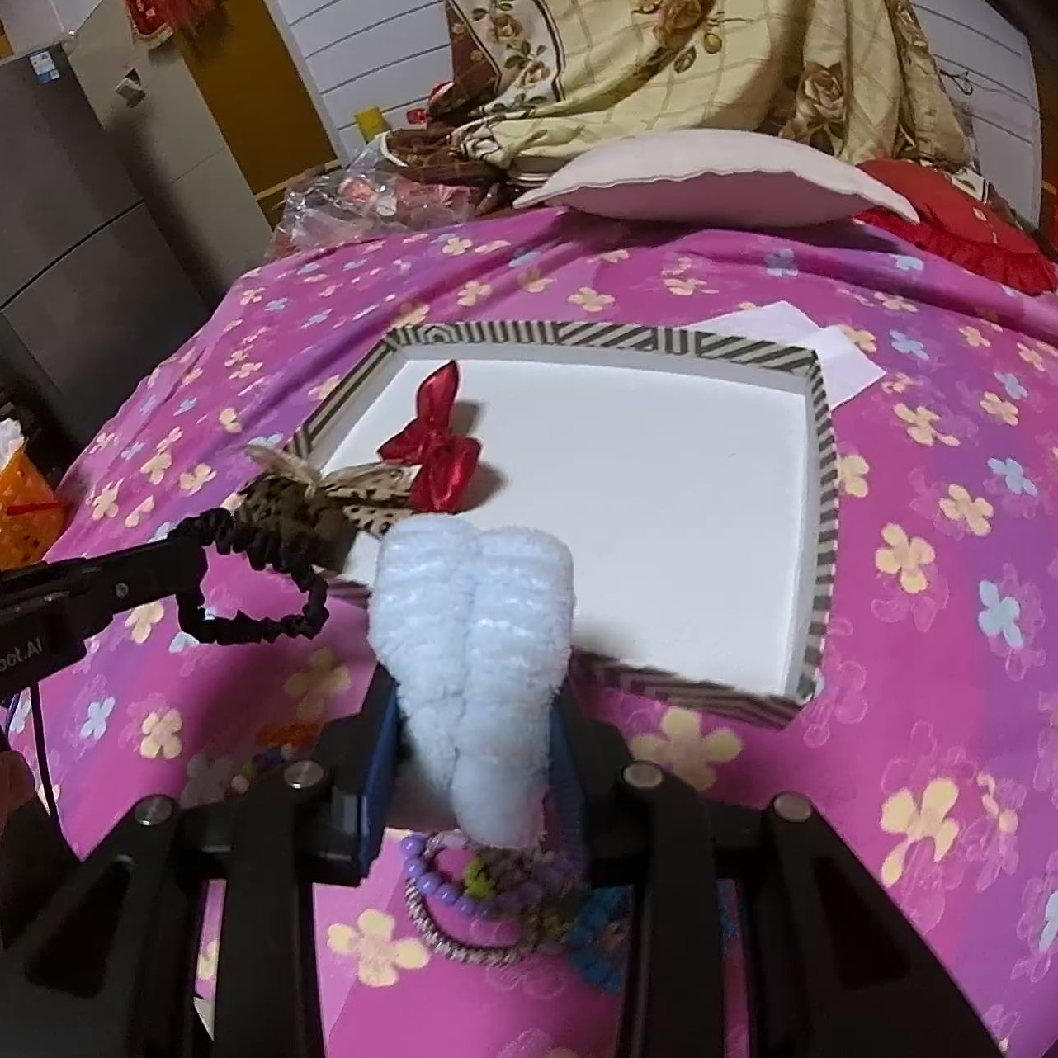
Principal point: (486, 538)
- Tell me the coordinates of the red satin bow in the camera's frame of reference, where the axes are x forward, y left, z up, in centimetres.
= (29.2, 1.2, 5.4)
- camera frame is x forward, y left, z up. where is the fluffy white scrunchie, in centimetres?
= (11.1, -0.1, -1.4)
